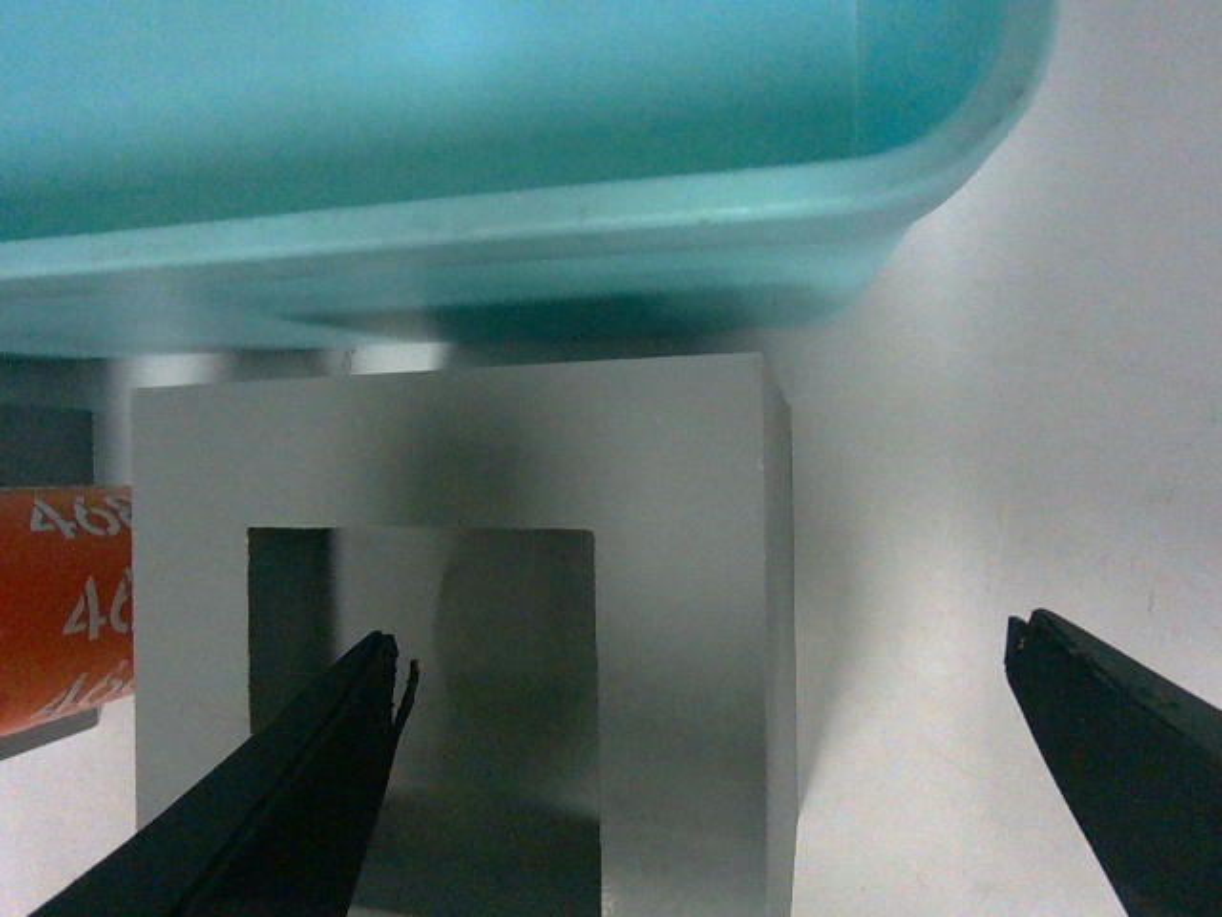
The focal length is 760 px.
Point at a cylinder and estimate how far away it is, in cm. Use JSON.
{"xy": [65, 535], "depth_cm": 13.9}
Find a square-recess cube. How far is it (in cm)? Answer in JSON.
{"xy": [548, 759], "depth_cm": 10.8}
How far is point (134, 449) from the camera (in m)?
0.109
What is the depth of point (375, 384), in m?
0.101
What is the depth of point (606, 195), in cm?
7.5
